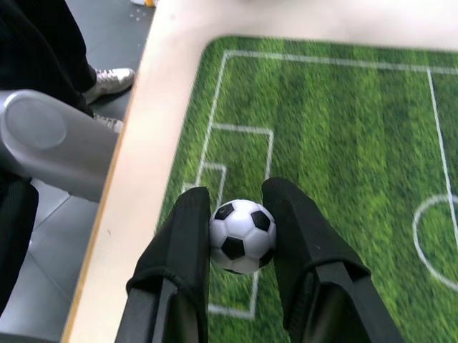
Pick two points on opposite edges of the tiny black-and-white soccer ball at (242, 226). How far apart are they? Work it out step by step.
Physical size ≈ 2.1 cm
Edges: (242, 199), (242, 274)
Size in pixels = 274 - 199 = 75 px
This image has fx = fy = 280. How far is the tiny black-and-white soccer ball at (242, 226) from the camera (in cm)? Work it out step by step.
Depth = focal length * physical size / size in pixels = 280 * 2.1 / 75 = 7.8 cm
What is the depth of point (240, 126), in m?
0.154
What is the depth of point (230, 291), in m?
0.117
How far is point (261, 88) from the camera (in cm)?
16.3
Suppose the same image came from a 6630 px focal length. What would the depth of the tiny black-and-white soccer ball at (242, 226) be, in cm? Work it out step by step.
Depth = focal length * physical size / size in pixels = 6630 * 2.1 / 75 = 185.6 cm
